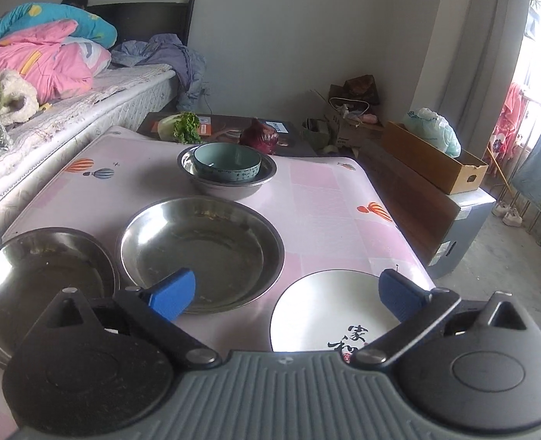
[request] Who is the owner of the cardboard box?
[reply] The owner of the cardboard box cannot be determined from the photograph.
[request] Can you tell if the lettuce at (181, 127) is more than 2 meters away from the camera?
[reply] No.
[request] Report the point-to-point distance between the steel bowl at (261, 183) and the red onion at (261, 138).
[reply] 0.313 meters.
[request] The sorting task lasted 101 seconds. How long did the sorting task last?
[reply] The sorting task lasted 101 seconds.
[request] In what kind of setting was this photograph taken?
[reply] The photograph was taken indoors, in a room with a mattress along one side.
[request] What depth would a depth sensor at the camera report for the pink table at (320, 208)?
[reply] 0.498 meters.
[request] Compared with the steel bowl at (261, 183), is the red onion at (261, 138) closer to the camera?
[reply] No.
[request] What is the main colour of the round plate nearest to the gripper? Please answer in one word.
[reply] White
